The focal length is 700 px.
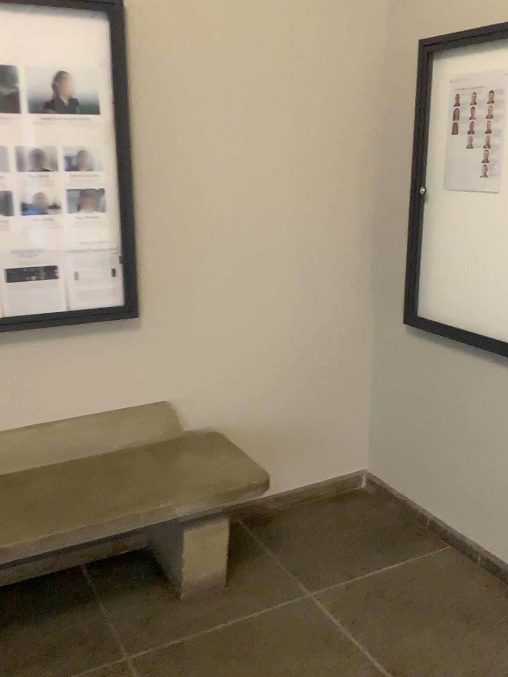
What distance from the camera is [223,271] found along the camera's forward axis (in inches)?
112

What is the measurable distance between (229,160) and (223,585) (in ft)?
5.35

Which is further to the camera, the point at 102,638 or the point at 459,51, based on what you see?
the point at 459,51

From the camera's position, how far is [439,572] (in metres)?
2.68

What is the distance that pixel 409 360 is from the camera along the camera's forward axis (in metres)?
3.06

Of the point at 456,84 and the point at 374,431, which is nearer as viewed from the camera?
the point at 456,84

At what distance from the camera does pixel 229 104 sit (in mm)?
2700

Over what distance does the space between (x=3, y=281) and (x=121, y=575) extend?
1.19 m

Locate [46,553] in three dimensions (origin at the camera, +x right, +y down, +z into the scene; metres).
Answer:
(-0.67, 0.69, 2.28)

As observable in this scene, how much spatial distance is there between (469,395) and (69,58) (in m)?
1.93

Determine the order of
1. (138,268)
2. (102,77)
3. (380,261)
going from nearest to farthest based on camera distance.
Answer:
1. (102,77)
2. (138,268)
3. (380,261)

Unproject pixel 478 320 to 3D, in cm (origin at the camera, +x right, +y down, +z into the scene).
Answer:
(86, -7, 265)

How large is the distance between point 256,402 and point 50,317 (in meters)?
0.98

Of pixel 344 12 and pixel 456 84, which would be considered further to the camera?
pixel 344 12

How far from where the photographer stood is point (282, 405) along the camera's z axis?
3140mm

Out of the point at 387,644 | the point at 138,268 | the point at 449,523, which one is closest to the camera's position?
the point at 387,644

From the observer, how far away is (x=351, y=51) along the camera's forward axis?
288cm

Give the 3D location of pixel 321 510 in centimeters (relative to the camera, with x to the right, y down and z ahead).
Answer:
(30, 77, 315)

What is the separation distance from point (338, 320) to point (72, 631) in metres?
1.65

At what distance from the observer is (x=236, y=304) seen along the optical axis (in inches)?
115

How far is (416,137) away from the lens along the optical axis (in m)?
2.79

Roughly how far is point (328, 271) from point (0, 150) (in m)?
1.42

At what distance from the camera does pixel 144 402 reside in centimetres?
283
